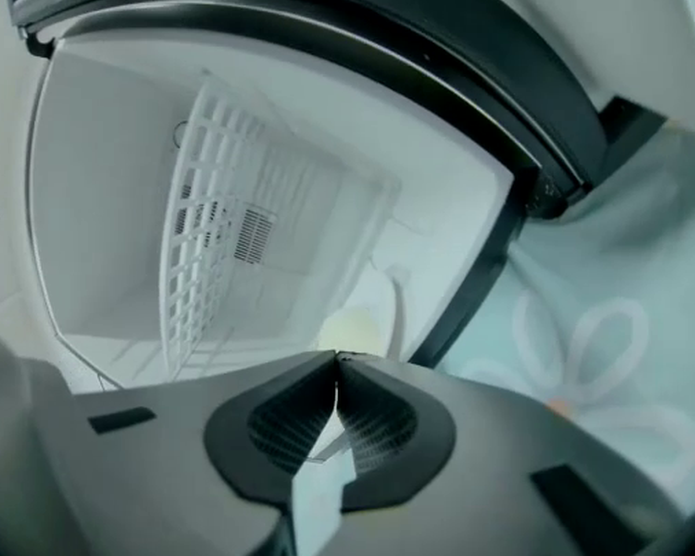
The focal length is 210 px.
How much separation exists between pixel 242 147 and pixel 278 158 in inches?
2.75

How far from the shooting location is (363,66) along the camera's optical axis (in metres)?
0.070

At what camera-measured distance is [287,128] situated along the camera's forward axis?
186 millimetres

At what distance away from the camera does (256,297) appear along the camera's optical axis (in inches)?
13.89

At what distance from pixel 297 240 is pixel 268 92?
22.2cm

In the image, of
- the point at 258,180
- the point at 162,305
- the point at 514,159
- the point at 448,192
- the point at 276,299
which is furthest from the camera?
the point at 276,299

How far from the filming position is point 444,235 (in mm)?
143

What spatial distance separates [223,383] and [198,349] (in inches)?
11.55

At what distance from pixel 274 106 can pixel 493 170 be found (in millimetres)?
173

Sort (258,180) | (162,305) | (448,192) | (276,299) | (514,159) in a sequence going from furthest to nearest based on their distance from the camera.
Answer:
1. (276,299)
2. (258,180)
3. (162,305)
4. (448,192)
5. (514,159)

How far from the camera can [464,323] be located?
157 mm

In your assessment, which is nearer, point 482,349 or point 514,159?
point 514,159

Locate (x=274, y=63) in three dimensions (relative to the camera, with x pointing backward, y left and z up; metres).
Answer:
(-0.072, 0.039, 0.114)

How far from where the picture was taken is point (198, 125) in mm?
103

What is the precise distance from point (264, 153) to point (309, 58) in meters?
0.218

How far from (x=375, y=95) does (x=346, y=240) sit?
24.0cm

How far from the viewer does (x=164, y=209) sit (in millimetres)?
265

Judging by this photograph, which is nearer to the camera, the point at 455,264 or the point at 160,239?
the point at 455,264

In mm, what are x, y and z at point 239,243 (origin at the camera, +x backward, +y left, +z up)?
(-307, 175, 53)

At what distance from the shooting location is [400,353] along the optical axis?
0.536ft

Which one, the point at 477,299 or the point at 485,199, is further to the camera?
the point at 477,299

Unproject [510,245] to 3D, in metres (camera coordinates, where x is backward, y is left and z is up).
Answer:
(-0.127, -0.117, 0.020)

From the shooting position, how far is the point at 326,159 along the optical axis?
10.36 inches
